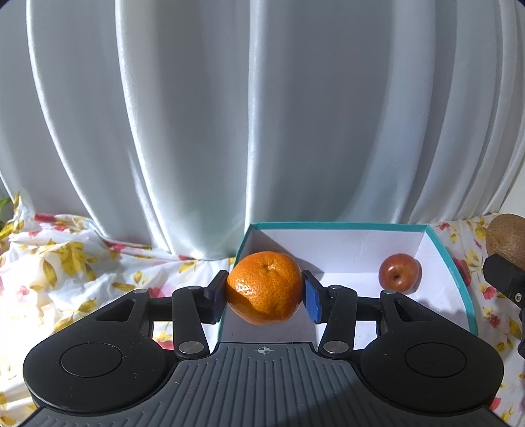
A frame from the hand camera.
Distance from camera: which is greater, the small red apple near (399,271) or the orange mandarin near (264,287)? It's the small red apple.
Verify: width of the orange mandarin near (264,287) > 9cm? nope
Estimate the camera's range to the floral cloth near (66,263). [cm] I'd say 31.2cm.
